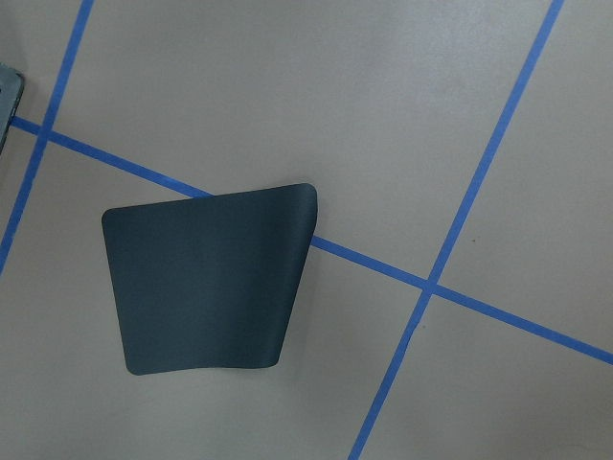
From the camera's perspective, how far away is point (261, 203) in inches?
16.31

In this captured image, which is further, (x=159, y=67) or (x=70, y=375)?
(x=70, y=375)

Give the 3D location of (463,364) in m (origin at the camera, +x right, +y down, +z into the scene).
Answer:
(0.153, 0.133, 0.432)

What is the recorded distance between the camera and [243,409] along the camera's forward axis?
43.9cm

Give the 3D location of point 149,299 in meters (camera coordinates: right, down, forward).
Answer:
(-0.152, 0.069, 0.427)

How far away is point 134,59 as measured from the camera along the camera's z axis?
0.41 meters

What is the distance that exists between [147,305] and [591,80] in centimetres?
46.7

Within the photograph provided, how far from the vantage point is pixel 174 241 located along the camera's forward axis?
0.42m

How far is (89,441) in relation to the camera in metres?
0.44

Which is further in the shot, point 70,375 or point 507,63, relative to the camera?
point 70,375

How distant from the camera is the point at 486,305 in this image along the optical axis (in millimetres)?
426

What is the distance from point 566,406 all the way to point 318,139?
35.9 cm

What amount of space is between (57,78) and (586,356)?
0.57m

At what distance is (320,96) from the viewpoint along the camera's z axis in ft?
1.34

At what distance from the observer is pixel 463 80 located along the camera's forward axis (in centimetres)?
40.7

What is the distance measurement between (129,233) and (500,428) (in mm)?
411

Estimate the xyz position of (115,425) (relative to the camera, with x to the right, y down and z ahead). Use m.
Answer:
(-0.192, 0.197, 0.441)

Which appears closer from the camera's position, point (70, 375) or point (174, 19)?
point (174, 19)

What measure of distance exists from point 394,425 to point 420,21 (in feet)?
1.27

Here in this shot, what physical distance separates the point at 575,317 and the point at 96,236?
18.46 inches

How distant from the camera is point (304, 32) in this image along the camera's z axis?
40.4cm
